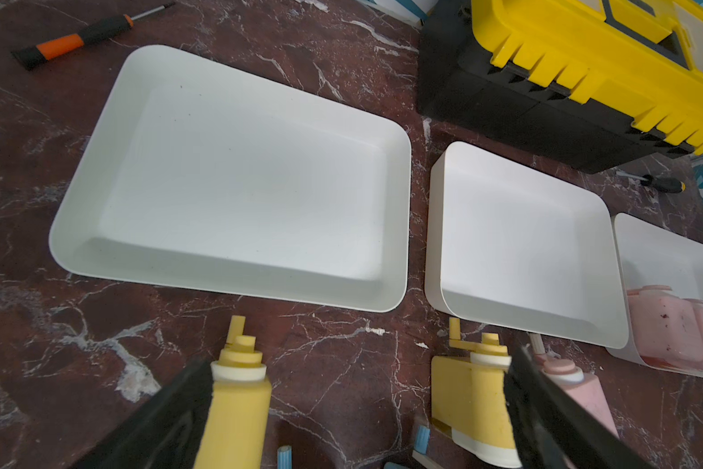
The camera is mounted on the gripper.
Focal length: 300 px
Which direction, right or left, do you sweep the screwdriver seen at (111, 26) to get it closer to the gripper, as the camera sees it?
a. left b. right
b
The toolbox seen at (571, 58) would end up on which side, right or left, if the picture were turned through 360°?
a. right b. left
a
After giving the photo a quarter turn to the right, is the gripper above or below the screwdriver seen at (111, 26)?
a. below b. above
a
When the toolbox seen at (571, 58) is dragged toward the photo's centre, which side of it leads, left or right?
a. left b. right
a
